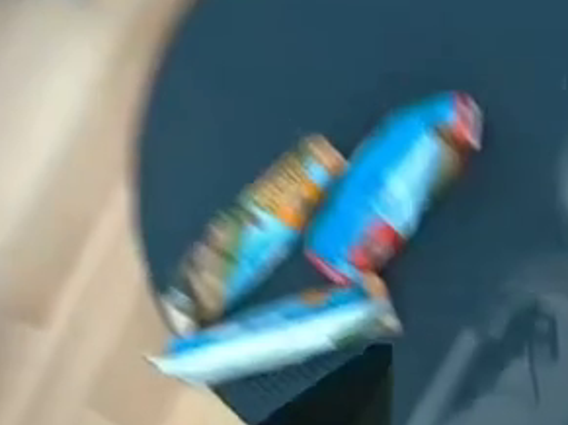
Prompt: Say how much deeper the spot at pixel column 379, row 271 sits than the spot at pixel column 319, row 402.
[a] 469 millimeters
[b] 270 millimeters
Response: [b]

Prompt: Say how much deeper the spot at pixel column 41, row 80 sits than the spot at pixel column 453, row 211.
[a] 46 millimeters
[b] 83 millimeters
Response: [b]

Prompt: Distance of the spot at pixel column 459, row 275 from the lens?
[a] 335 millimeters
[b] 35 millimeters
[c] 75 millimeters
[d] 158 millimeters
Response: [a]

Prompt: How far apart are the spot at pixel column 459, row 275 and the spot at pixel column 41, row 80 in real space, point to point?
[a] 470 millimeters
[b] 792 millimeters
[c] 279 millimeters
[d] 166 millimeters
Response: [c]

Prompt: From this vantage point, how far off is the spot at pixel column 477, row 2?
[a] 1614 millimeters
[b] 3430 millimeters
[c] 358 millimeters
[d] 760 millimeters
Response: [c]

Prompt: Distance from the spot at pixel column 137, row 355 to the spot at pixel column 319, row 402?
[a] 640 millimeters
[b] 321 millimeters
[c] 161 millimeters
Response: [b]

Prompt: Find the depth of the spot at pixel column 137, row 355.
[a] 706 millimeters
[b] 383 millimeters
Response: [b]

